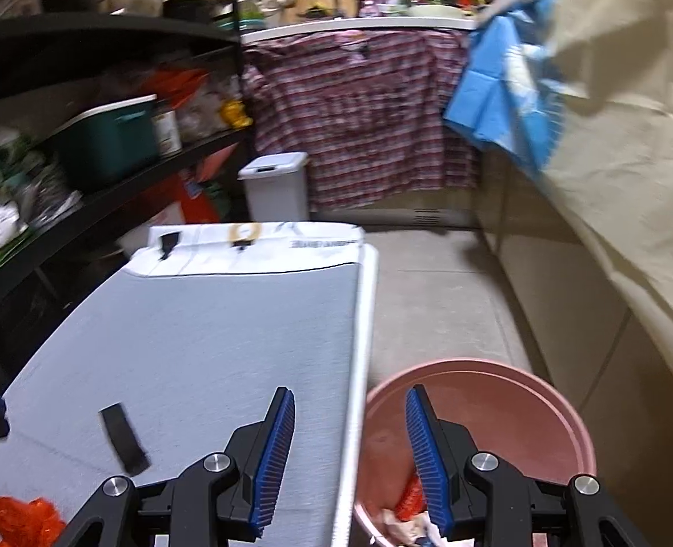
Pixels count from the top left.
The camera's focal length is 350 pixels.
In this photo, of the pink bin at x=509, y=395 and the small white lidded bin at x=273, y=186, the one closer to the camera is the pink bin.
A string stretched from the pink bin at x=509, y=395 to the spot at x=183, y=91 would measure 1.024 m.
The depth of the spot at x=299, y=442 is 0.253 m.
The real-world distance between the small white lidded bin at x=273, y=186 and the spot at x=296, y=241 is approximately 0.579 m.
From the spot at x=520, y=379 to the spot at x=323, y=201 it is 1.054 m.
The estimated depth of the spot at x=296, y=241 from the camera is 0.572 m.
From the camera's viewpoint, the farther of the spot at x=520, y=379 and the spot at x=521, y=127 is the spot at x=521, y=127.
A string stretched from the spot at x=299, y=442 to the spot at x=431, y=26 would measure 1.247 m.
